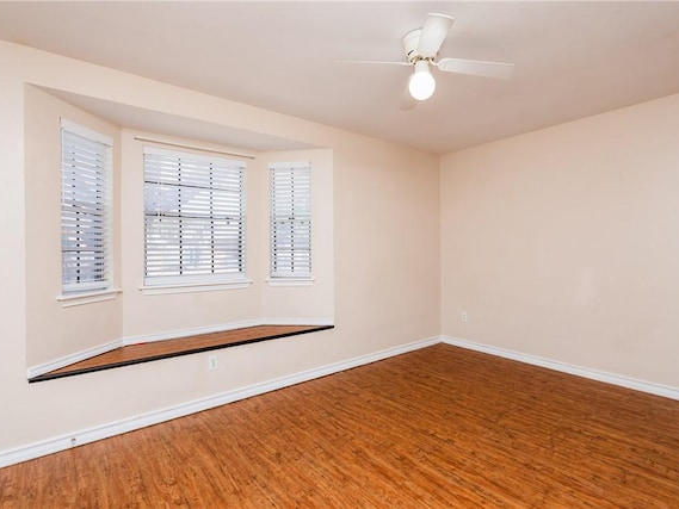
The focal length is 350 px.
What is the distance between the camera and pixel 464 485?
1991mm

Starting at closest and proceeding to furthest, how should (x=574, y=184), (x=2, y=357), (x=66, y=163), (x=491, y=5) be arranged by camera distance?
(x=491, y=5) < (x=2, y=357) < (x=66, y=163) < (x=574, y=184)

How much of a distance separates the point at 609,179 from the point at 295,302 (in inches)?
136

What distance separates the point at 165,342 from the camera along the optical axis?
3.31 metres

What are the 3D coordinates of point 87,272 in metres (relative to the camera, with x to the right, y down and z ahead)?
(-2.05, 0.15, 2.95)

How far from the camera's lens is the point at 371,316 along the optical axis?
423cm

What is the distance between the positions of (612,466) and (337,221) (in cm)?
300

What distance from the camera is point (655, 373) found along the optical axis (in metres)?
3.12

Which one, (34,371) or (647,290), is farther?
(647,290)

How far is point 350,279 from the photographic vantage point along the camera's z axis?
13.2ft

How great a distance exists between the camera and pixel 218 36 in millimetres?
2240

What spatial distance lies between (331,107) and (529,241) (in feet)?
8.88

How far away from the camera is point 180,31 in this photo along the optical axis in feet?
7.23

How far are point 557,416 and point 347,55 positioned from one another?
3191 mm

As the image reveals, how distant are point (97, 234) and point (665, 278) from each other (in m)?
4.99

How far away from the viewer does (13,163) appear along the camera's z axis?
2.32m

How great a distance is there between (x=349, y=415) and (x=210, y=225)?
91.9 inches

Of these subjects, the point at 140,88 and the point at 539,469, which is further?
the point at 140,88

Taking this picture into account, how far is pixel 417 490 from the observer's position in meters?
1.97

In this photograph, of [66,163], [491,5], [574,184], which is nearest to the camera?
[491,5]

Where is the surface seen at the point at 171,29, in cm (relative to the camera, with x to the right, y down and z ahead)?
(-102, -138, 218)

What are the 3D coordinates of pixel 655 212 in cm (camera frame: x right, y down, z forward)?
(289, -38, 310)
